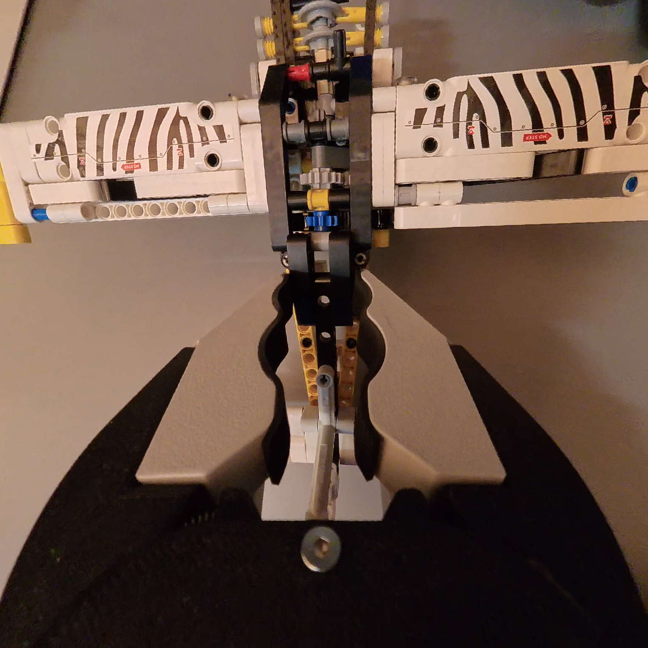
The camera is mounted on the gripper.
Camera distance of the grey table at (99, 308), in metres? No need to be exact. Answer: 0.24m
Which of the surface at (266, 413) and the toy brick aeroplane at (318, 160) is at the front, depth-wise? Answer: The surface at (266, 413)
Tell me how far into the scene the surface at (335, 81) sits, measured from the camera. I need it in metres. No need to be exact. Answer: 0.13m
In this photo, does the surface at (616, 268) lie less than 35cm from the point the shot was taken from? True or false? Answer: True
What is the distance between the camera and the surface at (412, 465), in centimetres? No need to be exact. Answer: 7cm
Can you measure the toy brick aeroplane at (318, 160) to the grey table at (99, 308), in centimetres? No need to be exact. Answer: 20cm
